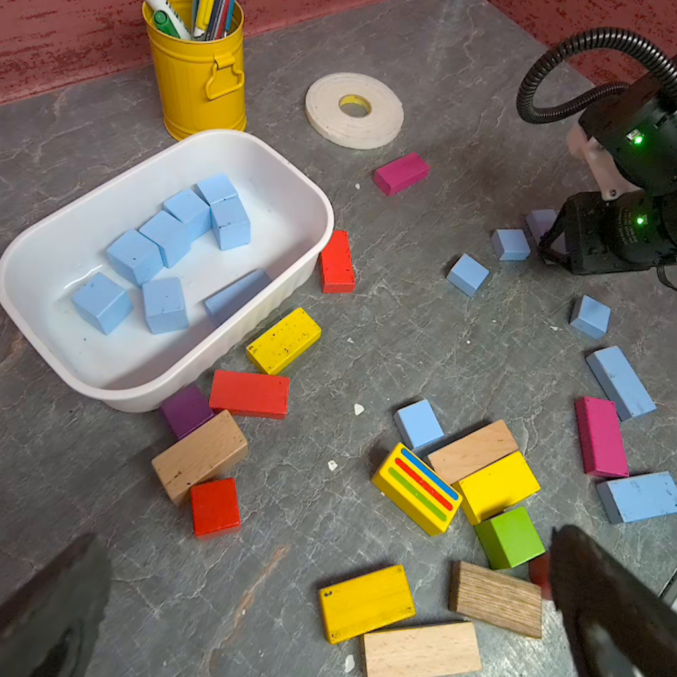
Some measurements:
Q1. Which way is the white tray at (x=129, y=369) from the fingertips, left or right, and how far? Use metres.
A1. It's 0.161 m left.

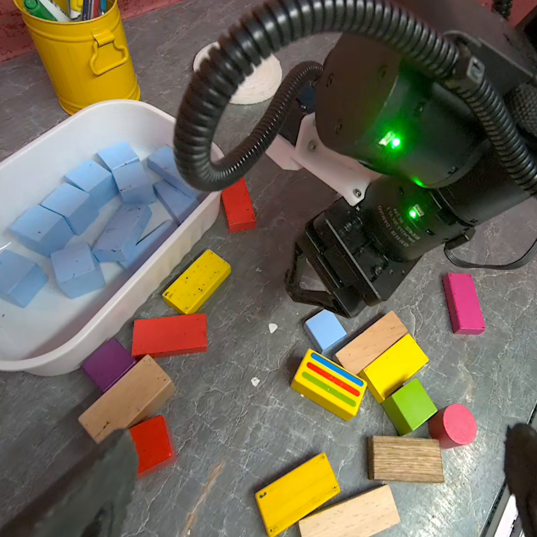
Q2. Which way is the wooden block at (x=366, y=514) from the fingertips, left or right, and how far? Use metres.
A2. It's 0.035 m right.

